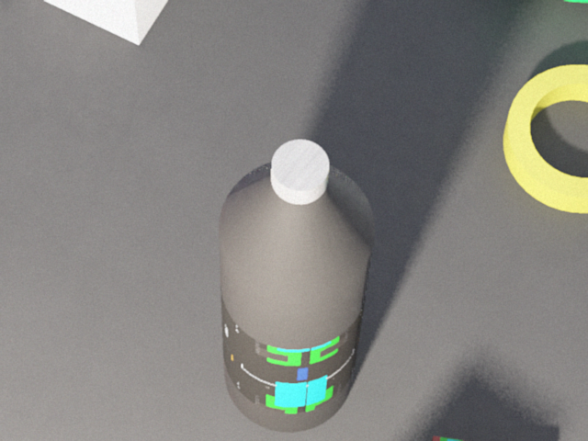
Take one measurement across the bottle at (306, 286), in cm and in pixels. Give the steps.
Physical span: about 8.5 cm
Edge pixels: (220, 286), (367, 286)
Span in the image = 367 - 220 = 147 px
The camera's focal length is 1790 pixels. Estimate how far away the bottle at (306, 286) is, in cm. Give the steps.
Depth = focal length * physical span / span in the image = 1790 * 8.5 / 147 = 103.5 cm
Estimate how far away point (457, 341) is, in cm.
122.8
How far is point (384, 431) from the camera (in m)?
1.200
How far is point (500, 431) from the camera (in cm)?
120.2
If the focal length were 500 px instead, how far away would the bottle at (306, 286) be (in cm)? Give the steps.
Depth = focal length * physical span / span in the image = 500 * 8.5 / 147 = 28.9 cm
